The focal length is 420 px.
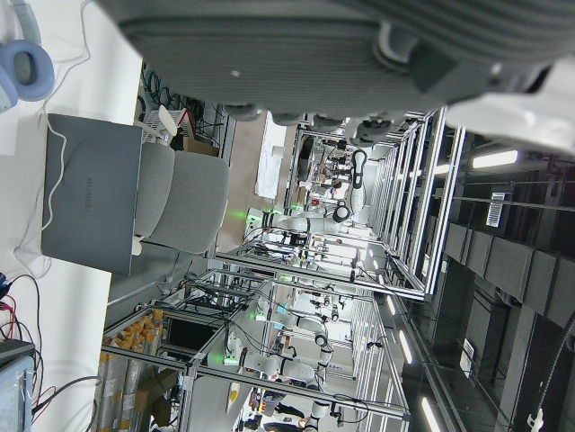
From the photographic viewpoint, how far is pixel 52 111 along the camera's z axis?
0.865 meters

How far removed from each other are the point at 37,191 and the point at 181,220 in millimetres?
480

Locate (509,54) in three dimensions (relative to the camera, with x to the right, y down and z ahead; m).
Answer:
(0.040, -0.029, 0.075)

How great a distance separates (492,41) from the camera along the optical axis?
0.239 ft

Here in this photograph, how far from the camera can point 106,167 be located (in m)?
0.875

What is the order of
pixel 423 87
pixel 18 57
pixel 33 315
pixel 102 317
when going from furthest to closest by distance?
1. pixel 102 317
2. pixel 33 315
3. pixel 18 57
4. pixel 423 87

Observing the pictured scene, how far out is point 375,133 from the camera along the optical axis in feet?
0.696

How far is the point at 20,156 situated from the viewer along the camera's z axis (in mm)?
821

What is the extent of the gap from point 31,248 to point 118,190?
0.221 m

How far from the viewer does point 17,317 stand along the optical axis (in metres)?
0.879

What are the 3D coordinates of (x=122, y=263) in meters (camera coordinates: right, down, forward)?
(-0.356, 0.105, 0.889)

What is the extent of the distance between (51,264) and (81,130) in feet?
1.008

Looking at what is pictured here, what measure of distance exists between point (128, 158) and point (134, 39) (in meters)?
0.836

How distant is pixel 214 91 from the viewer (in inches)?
4.45

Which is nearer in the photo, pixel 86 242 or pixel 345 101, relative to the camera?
pixel 345 101

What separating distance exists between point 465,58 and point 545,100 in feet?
0.097

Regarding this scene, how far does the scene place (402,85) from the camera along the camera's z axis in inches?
3.96

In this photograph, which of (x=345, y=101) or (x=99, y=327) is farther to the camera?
(x=99, y=327)

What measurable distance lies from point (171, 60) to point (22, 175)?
89.0 cm

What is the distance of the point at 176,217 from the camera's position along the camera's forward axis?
1304mm

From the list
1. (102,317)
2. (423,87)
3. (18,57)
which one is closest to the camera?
(423,87)

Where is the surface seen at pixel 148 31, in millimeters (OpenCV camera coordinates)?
(-31, -40, 92)

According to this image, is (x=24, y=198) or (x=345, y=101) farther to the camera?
(x=24, y=198)
